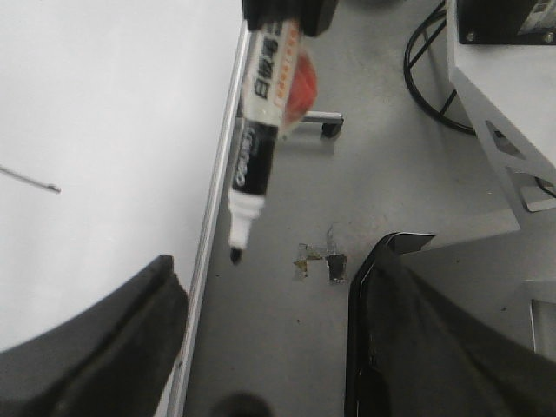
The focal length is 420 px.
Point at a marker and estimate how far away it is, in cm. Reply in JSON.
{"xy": [269, 77], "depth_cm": 15.9}
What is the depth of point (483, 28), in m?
0.418
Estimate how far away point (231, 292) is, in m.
1.106
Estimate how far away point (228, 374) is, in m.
1.030
